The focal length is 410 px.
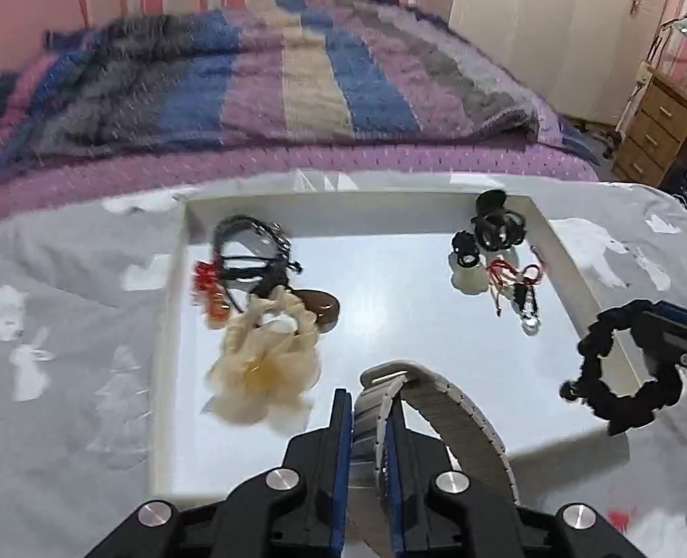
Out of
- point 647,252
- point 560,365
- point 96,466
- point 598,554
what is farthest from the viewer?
point 647,252

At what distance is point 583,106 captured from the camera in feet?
7.782

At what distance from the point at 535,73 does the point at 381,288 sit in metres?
2.553

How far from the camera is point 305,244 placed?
353 mm

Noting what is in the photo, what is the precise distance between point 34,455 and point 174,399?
119 millimetres

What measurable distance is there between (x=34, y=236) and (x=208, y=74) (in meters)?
1.006

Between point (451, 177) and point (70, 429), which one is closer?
point (70, 429)

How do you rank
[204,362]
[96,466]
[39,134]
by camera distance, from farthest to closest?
[39,134] → [204,362] → [96,466]

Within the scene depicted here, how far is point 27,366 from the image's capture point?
24.6cm

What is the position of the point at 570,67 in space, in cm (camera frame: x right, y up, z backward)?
(145.8, 141.5, -213.8)

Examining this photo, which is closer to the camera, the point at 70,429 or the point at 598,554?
the point at 598,554

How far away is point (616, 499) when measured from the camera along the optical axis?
0.710ft

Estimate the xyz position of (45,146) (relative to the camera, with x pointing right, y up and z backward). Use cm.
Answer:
(-81.6, 37.2, -86.4)

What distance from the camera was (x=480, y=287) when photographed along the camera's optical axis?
0.336 meters

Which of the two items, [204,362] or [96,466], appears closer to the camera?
[96,466]

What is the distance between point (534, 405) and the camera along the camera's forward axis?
0.875ft

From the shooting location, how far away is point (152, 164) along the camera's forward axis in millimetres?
883

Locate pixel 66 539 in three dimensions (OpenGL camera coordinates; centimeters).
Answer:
(-17.5, -15.6, -17.3)

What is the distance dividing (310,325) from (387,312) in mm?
68

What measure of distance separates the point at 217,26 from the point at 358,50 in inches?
22.08

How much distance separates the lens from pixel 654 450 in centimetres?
24.1

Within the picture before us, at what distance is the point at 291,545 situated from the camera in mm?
63

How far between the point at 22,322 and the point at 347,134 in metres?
0.832
